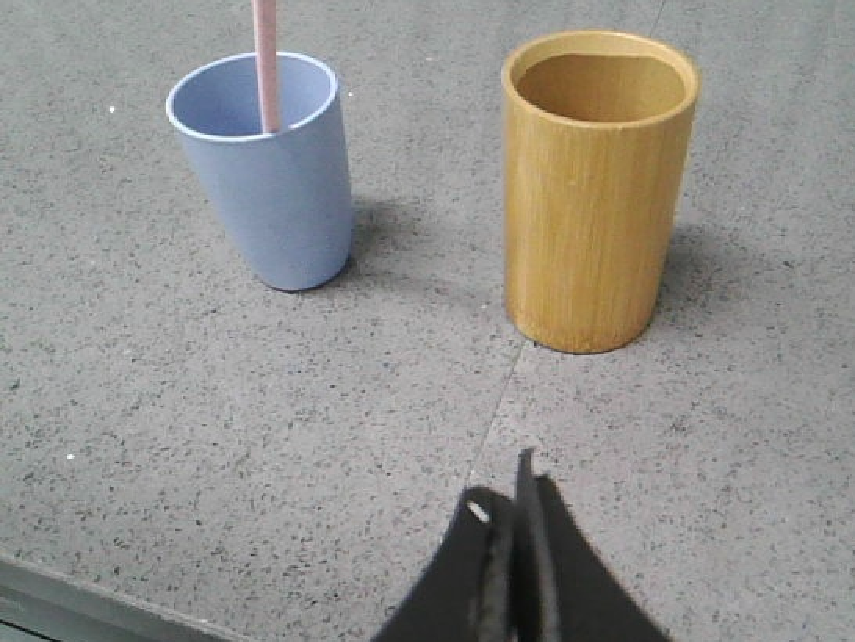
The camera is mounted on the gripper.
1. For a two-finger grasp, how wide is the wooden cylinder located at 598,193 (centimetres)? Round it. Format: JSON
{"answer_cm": 8}
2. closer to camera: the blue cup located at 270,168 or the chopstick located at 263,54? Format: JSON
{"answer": "chopstick"}
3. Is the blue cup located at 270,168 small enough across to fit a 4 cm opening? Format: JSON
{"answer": false}
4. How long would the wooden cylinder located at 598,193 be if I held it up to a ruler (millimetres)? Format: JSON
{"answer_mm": 149}
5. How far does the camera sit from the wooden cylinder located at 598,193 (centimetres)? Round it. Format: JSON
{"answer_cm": 32}
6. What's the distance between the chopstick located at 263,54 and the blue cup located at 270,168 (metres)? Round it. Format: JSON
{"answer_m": 0.06}
